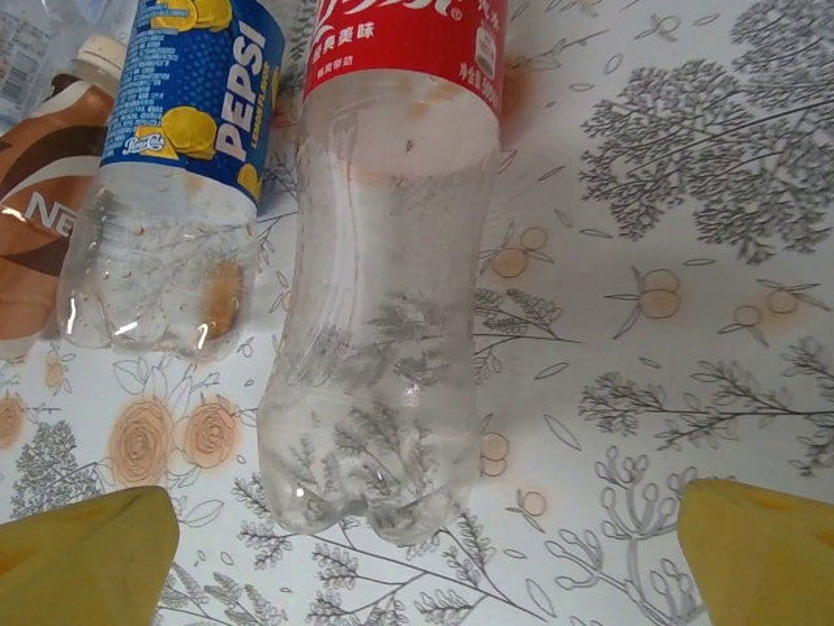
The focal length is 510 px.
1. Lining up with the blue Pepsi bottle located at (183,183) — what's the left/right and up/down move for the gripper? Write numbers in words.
eight centimetres to the left and four centimetres up
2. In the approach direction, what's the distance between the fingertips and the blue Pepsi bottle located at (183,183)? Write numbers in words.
eleven centimetres
